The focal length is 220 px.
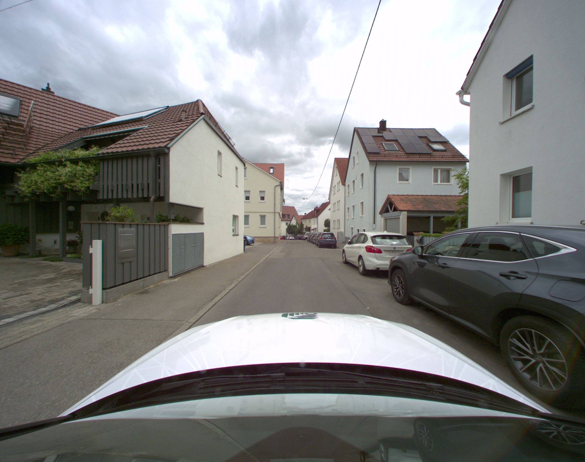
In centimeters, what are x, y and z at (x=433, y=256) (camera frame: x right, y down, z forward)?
(234, 45, 374)

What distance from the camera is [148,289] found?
217 inches

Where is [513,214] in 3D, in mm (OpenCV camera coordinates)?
(5524, -379, 5585)

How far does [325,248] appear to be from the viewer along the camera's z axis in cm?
1939

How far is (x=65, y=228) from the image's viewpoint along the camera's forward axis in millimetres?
8519

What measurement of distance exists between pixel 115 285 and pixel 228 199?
706 cm

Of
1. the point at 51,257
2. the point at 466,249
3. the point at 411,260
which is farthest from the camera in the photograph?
the point at 51,257

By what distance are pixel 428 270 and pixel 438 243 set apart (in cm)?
52

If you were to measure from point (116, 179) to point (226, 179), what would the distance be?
455 centimetres

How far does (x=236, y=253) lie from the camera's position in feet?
41.6

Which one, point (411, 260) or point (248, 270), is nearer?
point (411, 260)

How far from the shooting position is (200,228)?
819 centimetres

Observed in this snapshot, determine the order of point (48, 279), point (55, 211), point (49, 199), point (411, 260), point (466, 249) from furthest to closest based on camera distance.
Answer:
point (55, 211) → point (49, 199) → point (48, 279) → point (411, 260) → point (466, 249)

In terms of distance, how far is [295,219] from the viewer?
243ft

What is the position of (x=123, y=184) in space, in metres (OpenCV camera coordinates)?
(-5.47, -1.41, 6.90)

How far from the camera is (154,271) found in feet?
19.0

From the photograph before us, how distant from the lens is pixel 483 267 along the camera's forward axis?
2721mm

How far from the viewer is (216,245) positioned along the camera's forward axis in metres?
9.68

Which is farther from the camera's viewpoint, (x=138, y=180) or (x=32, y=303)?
(x=138, y=180)

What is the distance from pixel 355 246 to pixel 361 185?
14.3 metres

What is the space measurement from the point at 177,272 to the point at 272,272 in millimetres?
3140

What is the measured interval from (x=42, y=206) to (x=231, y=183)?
8.29 metres

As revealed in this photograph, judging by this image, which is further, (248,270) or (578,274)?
(248,270)
